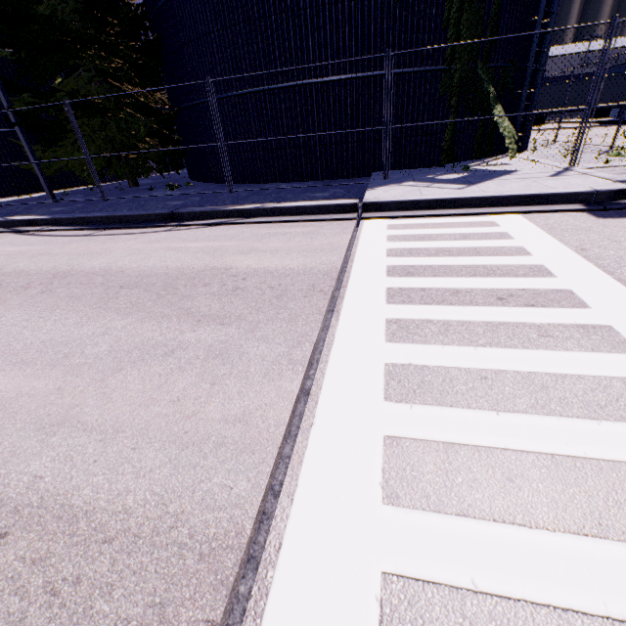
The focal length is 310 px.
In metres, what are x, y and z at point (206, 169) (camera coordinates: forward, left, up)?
(13.69, 4.64, 6.27)

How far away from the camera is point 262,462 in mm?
1838

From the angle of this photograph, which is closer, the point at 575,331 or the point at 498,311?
the point at 575,331

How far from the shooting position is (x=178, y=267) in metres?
4.93

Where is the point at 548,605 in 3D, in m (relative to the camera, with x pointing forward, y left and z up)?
(1.20, -0.90, -1.12)

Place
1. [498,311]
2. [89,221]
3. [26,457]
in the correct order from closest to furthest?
1. [26,457]
2. [498,311]
3. [89,221]

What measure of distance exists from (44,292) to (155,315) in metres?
2.25

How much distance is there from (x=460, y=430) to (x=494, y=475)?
11.7 inches

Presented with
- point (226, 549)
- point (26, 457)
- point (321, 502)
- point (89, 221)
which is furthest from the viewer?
point (89, 221)

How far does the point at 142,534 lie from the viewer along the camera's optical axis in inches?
61.0

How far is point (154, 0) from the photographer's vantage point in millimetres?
11641

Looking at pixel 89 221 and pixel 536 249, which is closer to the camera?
pixel 536 249

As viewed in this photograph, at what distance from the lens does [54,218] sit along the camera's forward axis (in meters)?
8.51

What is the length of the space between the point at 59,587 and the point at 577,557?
2.25 m

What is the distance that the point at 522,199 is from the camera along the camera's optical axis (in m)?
6.07

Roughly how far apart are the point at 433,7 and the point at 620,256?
9711mm

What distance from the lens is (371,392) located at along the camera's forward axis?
2244mm

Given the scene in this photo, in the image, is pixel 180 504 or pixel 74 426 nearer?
pixel 180 504

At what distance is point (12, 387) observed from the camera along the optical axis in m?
2.65

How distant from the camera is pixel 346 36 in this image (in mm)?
9320

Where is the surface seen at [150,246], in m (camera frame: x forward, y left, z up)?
(6.11, 3.18, 1.29)

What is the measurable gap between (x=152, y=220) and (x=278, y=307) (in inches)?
245

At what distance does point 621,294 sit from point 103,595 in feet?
14.9
